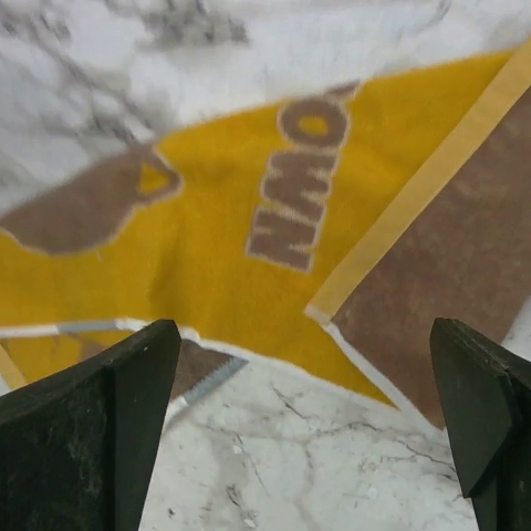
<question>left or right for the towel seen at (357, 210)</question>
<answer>right</answer>
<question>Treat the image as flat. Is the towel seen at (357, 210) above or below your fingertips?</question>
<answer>above</answer>
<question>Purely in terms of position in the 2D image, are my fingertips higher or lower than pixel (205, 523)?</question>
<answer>higher</answer>
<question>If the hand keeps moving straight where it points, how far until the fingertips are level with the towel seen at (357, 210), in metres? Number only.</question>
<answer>0.097</answer>
